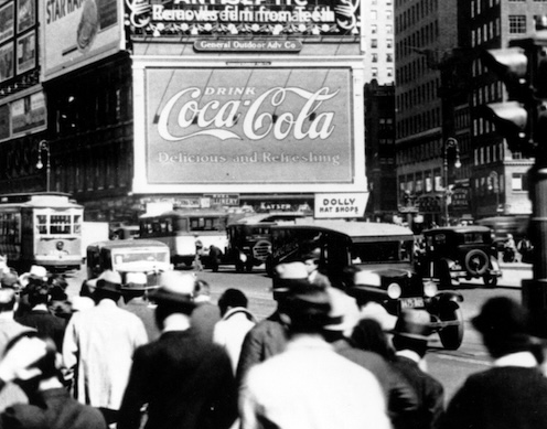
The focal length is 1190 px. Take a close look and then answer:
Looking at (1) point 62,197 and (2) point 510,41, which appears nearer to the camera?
(2) point 510,41

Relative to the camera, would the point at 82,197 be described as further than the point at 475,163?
No

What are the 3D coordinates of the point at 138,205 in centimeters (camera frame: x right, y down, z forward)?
(-585, -39, 5141)

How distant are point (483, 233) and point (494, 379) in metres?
29.3

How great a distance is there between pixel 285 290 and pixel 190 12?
4259 centimetres

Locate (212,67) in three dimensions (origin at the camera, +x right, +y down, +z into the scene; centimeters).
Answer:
(-219, -526, 4243)

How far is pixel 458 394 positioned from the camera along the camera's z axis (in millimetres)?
5423

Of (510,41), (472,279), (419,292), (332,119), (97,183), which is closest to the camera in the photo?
(510,41)

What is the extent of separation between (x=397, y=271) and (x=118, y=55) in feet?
91.3

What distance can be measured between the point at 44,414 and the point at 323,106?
38.8 m

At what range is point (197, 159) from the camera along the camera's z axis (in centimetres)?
4566

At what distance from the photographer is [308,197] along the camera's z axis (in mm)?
49072

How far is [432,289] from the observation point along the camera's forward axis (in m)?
22.7

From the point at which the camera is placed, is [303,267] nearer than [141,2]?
Yes

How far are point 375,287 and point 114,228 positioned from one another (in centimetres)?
4163

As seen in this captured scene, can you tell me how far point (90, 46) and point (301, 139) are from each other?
1585cm

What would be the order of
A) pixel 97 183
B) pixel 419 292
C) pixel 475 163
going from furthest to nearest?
pixel 475 163
pixel 97 183
pixel 419 292

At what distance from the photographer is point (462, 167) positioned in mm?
77590

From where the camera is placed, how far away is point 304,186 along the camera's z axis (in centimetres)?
4737

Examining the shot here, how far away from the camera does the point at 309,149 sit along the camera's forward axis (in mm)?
46928

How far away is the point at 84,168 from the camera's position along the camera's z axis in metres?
61.0

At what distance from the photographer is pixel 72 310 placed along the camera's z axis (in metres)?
10.4

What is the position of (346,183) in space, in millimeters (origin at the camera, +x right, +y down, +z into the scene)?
(2759, -1165, 44660)
